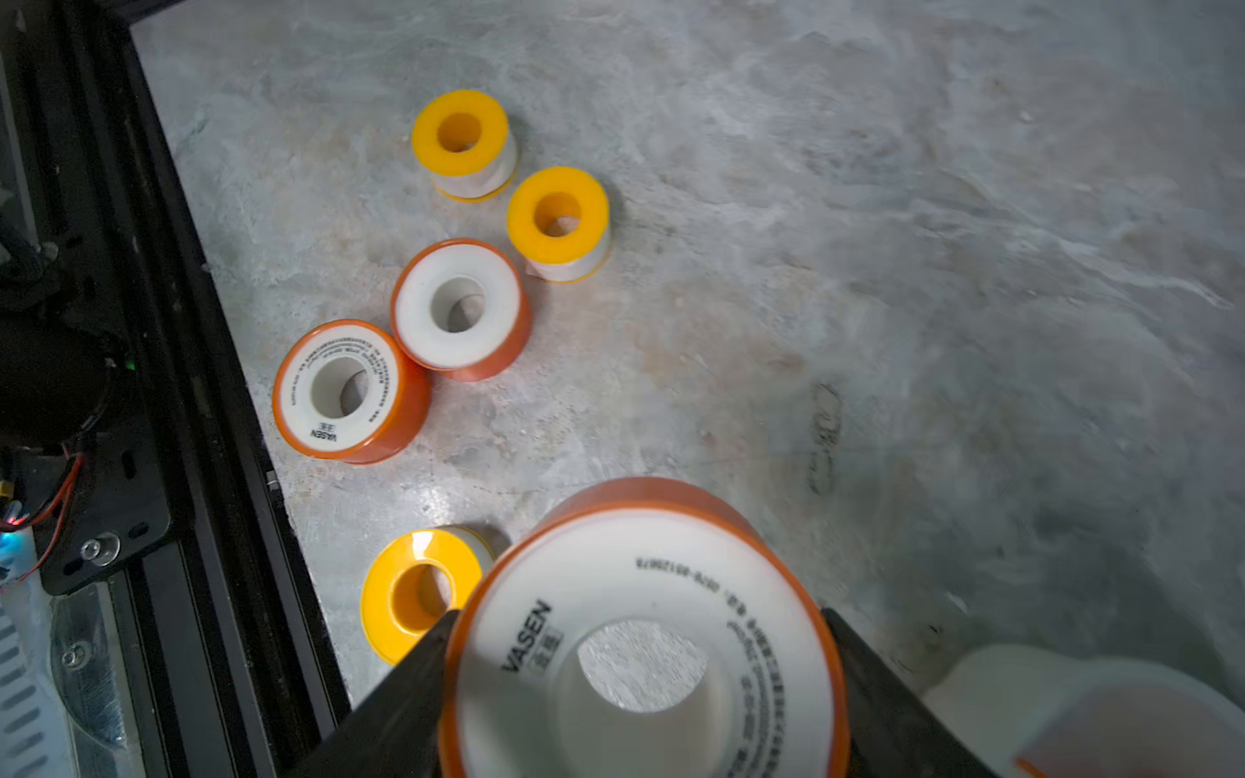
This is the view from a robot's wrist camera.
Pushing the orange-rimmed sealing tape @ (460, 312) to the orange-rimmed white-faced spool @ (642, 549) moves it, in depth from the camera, closer
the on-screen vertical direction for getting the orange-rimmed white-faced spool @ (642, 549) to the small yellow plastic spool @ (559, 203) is up
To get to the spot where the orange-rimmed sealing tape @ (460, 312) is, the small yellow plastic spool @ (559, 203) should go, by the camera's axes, 6.2 cm to the left, 5.8 cm down and 0.9 cm forward.
